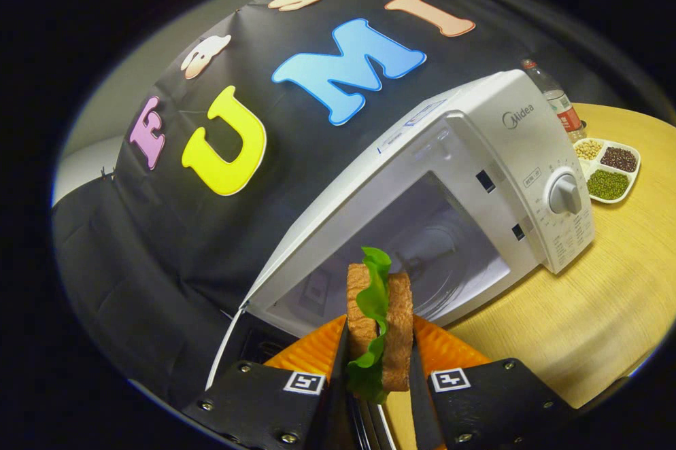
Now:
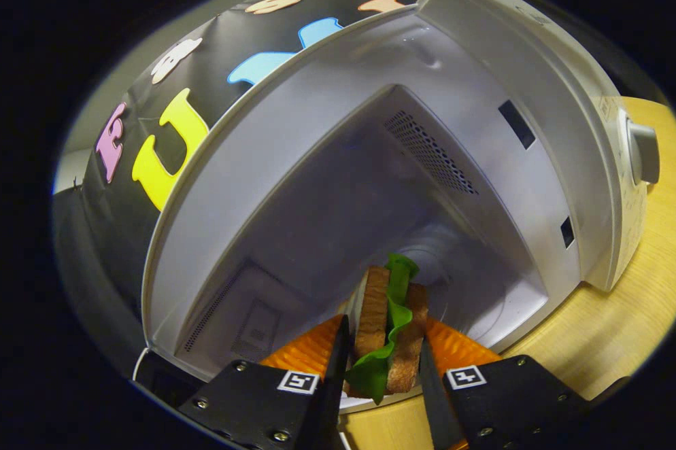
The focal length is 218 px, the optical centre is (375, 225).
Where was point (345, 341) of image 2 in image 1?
on the gripper
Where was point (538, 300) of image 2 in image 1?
[505, 270]
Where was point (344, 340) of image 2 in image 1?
on the gripper
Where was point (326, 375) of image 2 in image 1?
on the gripper
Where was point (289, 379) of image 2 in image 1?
on the gripper
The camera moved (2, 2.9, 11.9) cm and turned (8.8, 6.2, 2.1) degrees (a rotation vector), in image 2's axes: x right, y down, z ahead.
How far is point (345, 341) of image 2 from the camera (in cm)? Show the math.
Same point in image 1: it moves with the camera, so can't triangulate
Depth ~ 10.7 cm
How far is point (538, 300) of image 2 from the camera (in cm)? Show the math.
Same point in image 1: (505, 270)
Lens distortion: too large to triangulate
Depth ~ 12.1 cm
